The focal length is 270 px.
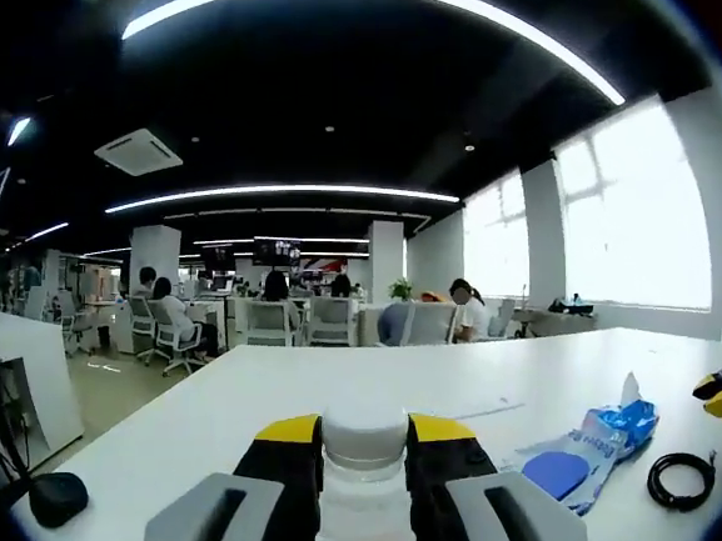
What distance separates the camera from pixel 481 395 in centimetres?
48.2

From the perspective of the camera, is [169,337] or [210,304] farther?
[210,304]

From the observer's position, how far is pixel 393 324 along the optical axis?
6.138 ft

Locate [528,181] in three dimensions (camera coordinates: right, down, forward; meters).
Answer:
(2.286, -1.280, 2.981)

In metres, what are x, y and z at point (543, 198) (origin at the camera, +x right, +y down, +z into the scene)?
(2.290, -0.974, 2.685)

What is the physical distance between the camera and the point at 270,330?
2.594m

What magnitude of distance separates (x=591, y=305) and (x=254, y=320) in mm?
3355

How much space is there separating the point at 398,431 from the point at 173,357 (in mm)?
3493

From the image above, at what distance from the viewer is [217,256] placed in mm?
4492

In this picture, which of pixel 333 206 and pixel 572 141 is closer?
pixel 572 141

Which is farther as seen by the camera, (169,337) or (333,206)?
(333,206)

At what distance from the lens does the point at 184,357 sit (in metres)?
2.535

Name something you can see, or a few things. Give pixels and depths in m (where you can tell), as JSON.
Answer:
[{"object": "coiled black cable", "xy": [680, 479]}, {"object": "black mouse", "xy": [53, 497]}, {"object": "clear water bottle", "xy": [366, 507]}, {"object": "white table", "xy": [288, 395], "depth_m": 0.499}]

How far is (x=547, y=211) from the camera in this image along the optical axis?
103.65 inches

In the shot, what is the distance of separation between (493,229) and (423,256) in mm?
2153

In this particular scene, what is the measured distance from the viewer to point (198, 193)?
4268 millimetres

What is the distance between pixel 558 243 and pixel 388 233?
349.2 cm

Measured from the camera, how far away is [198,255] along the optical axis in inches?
198.59
